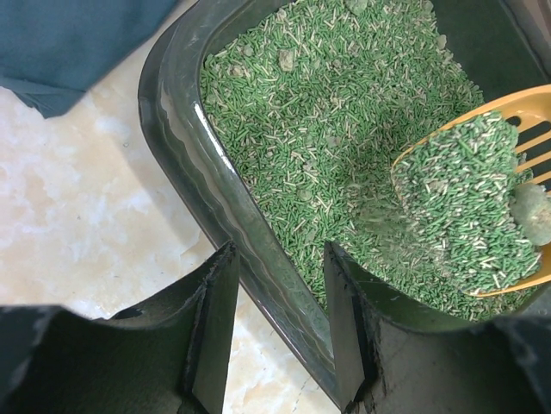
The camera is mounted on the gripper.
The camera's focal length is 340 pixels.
Question: Estimate from the photo: is the scoop located at <527, 108> within 20 inches of the gripper's fingertips in a straight line?
Answer: Yes.

Question: To bring the scoop located at <527, 108> over to the cloth located at <60, 45>, does the robot need to move it down or up in the image?
Answer: Up.

Question: Say left or right: where is the cloth located at <60, 45> relative to the gripper in the picture?
Answer: Left.

Question: Looking at this photo, which direction (right or left) should the gripper shift to line up with the green litter located at <312, 134>?
Answer: Right.

Question: Would advancing the gripper 3.3 inches along its pointing direction leave the fingertips short of the point level with the green litter located at <312, 134>?
Answer: Yes.

Question: quick one: in the image, would the cloth located at <60, 45> go down or up to get to the green litter located at <312, 134>?
Answer: Down.

